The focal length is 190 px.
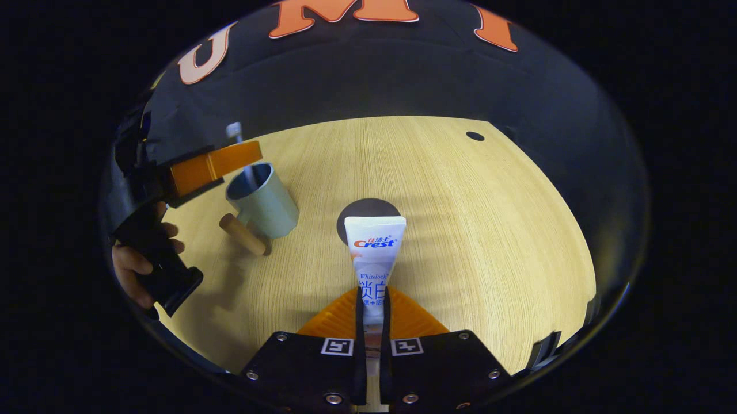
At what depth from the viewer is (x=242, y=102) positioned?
404 mm

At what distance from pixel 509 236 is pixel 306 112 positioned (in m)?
0.656

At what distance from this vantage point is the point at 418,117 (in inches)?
21.35

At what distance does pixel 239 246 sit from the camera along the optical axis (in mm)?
253

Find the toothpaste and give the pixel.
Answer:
(374, 247)

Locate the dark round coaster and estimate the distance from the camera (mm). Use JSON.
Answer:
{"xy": [363, 207], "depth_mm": 283}

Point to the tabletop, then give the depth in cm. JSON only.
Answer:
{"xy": [460, 230], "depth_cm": 24.6}

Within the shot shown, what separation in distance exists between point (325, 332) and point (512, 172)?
47.3 cm

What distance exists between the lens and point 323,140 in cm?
45.9

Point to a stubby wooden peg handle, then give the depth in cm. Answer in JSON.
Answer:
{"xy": [241, 234], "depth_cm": 18.2}

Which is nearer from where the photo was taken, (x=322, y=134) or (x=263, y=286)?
(x=263, y=286)

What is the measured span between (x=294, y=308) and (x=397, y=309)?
154 millimetres

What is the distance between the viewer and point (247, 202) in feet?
0.627

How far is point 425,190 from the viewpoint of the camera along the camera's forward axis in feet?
0.993

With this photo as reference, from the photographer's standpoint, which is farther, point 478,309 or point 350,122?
point 350,122

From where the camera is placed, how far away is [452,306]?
0.176 meters

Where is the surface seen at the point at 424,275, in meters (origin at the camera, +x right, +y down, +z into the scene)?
(0.067, 0.089, 0.208)

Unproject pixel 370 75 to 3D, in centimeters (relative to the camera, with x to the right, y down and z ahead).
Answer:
(0.4, -46.7, 41.5)

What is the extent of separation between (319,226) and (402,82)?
54.4 cm

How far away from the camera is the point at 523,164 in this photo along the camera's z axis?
0.353 meters

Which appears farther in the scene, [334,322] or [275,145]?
[275,145]
